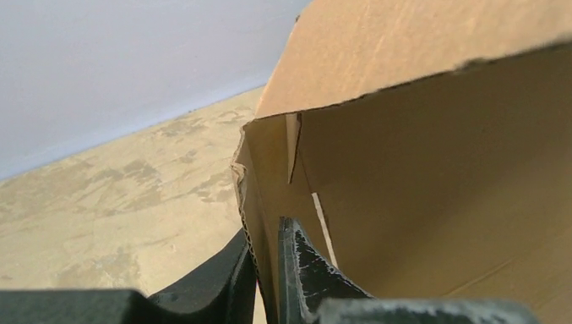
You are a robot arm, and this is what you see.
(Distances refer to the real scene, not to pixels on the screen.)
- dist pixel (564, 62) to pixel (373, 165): 16.2 centimetres.
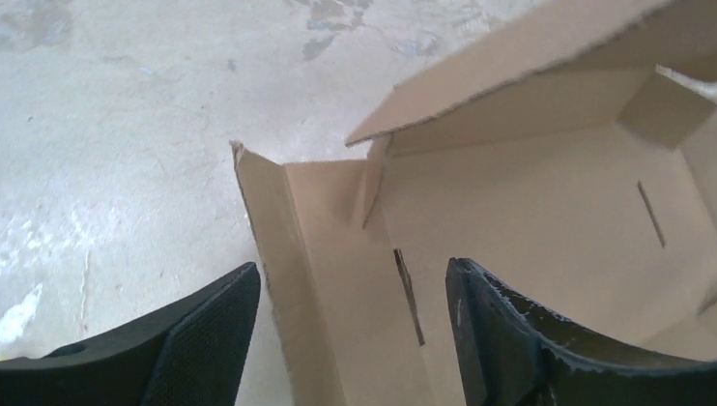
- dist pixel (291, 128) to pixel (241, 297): 18.3 centimetres.
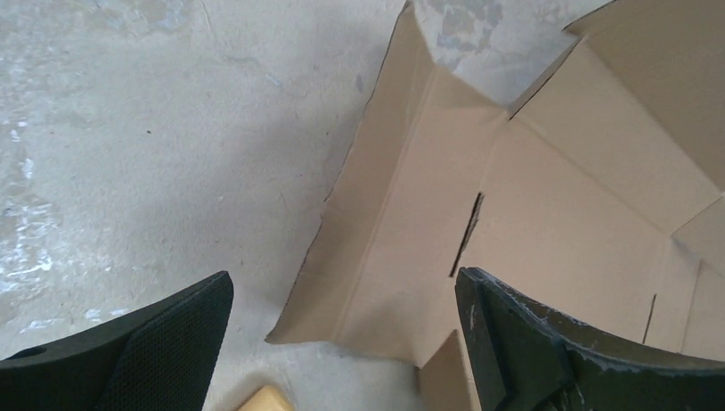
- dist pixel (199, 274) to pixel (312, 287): 5.9 centimetres.
